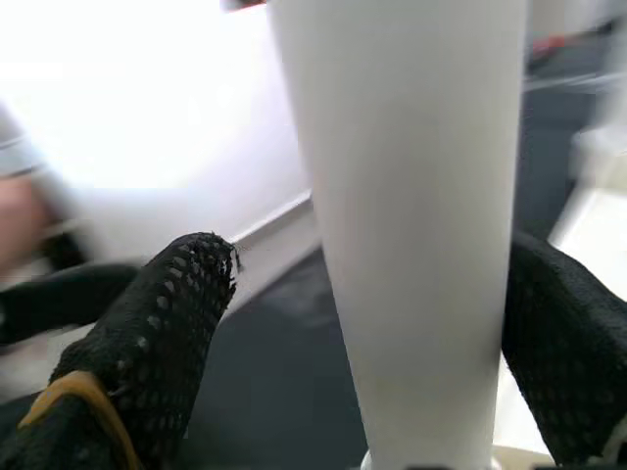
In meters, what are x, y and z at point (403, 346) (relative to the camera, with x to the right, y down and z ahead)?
(0.016, 0.021, 0.071)

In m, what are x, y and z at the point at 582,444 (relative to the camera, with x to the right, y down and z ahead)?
(0.041, 0.033, 0.061)

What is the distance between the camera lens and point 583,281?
2.65 inches

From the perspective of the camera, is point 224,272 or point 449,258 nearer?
point 449,258

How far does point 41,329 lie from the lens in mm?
152

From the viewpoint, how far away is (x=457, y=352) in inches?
2.74

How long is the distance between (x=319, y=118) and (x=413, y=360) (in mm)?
46

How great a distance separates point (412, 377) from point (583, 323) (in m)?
0.030

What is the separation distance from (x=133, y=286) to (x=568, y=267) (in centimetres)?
7.8

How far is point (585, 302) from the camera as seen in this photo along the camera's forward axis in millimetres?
63

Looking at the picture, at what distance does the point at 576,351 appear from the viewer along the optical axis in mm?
61

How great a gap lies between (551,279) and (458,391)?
27mm

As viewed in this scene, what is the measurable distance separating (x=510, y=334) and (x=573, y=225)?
315mm

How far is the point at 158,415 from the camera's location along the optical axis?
6.0cm

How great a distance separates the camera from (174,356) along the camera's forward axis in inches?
2.56

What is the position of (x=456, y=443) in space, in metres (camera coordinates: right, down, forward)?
(0.030, 0.045, 0.083)

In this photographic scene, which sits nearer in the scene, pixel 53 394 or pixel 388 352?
pixel 53 394

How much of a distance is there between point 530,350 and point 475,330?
0.042 feet

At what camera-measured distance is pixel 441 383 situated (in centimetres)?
7.3

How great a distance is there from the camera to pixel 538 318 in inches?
2.76

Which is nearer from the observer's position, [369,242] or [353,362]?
[369,242]
